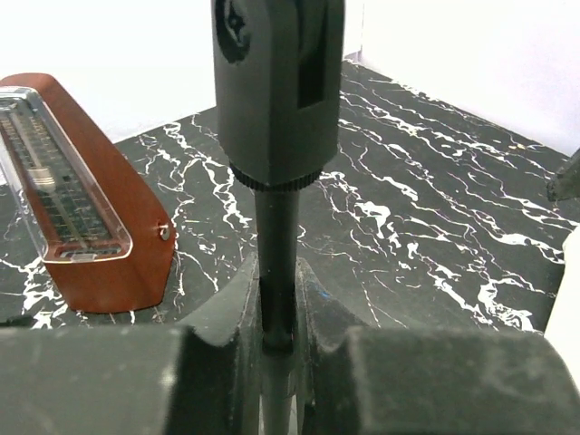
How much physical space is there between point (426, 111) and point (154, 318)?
478mm

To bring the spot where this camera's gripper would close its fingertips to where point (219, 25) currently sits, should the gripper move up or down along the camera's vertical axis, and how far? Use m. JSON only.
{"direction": "up", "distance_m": 0.053}

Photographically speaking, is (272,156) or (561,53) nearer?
(272,156)

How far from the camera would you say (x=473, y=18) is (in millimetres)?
505

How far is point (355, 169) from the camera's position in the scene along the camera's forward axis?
45.8 cm

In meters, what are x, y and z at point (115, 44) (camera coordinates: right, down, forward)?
(-0.231, -0.242, 0.484)

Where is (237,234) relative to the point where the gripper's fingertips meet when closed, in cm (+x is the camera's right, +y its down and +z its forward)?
(-4.8, -0.3, 24.5)

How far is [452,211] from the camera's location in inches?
15.45

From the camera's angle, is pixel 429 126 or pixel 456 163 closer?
pixel 456 163

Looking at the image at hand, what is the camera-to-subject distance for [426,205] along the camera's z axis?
403mm

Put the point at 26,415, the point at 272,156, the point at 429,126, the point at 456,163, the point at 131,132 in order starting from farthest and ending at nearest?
the point at 131,132
the point at 429,126
the point at 456,163
the point at 272,156
the point at 26,415

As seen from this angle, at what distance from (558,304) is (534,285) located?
4.1 centimetres

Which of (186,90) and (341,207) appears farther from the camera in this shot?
(186,90)

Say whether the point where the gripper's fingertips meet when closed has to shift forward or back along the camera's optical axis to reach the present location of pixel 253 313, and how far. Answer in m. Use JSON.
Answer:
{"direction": "back", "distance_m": 0.062}

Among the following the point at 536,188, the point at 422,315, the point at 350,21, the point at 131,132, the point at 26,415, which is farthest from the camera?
the point at 350,21

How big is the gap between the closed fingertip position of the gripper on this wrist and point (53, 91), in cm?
20.9

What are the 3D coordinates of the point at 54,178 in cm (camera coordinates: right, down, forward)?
(-16.8, -3.0, 25.8)

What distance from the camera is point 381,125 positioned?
526 mm

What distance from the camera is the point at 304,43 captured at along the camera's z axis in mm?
61

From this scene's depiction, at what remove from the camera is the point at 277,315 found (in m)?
0.111

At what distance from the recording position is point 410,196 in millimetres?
415

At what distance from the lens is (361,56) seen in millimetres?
727

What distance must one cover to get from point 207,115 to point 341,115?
22.0 centimetres

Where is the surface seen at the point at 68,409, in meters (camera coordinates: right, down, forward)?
(-0.018, 0.016, 0.029)

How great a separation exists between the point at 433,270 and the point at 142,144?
1.457ft

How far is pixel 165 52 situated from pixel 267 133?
543 mm

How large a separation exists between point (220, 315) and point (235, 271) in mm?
279
